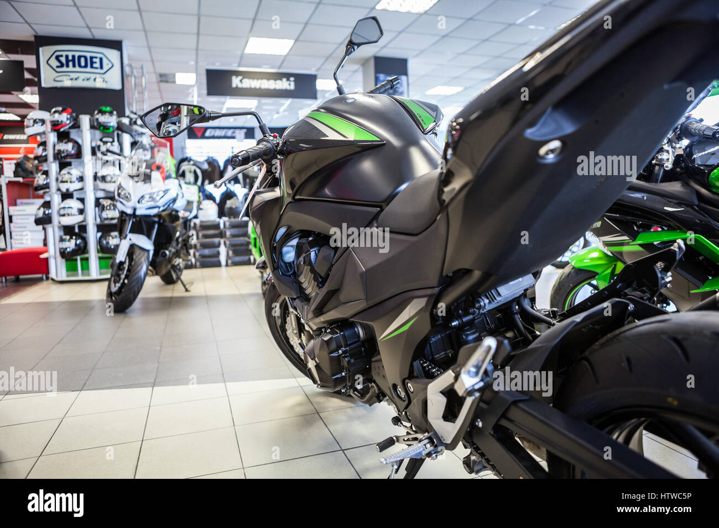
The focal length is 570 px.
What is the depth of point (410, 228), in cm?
166.3
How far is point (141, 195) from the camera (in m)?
4.572
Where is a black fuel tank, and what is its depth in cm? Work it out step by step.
Position in the image: (356, 151)
Edge pixels: (282, 161), (433, 139)
Span in the image = √((433 - 282)² + (161 - 139)²) = 153 px
Actual span ≈ 50.7 cm
Depth = focal length · actual span / span in the image = 570 · 50.7 / 153 = 188.9 cm
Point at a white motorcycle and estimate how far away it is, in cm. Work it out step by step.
Position in the image: (150, 231)
Edge pixels: (126, 309), (162, 165)
Span in the image = √((162 - 126)² + (309 - 165)²) = 148 px
Actual span ≈ 120.7 cm
Depth = focal length · actual span / span in the image = 570 · 120.7 / 148 = 464.9 cm
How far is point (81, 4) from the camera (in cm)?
584.6
